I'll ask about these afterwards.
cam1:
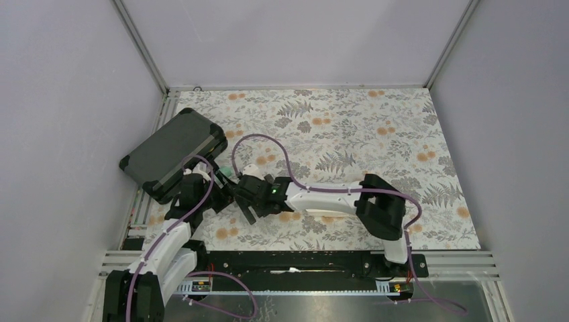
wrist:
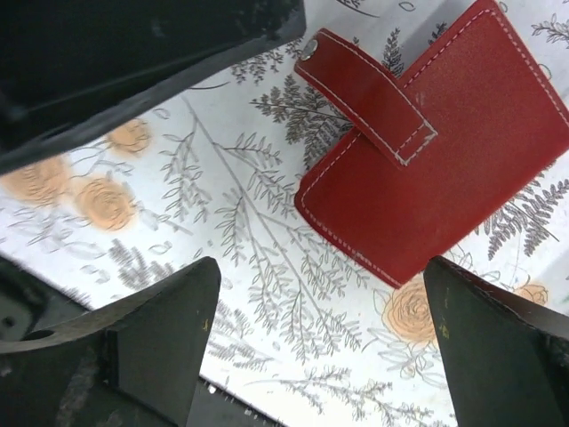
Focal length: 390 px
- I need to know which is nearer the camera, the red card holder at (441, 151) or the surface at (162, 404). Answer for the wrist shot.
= surface at (162, 404)
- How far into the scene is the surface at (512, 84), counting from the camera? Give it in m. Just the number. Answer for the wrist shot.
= 0.14
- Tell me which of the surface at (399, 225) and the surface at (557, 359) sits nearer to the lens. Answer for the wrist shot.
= surface at (557, 359)
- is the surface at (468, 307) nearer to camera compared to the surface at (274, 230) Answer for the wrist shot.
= Yes.
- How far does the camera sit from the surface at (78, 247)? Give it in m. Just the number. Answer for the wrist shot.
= 0.22
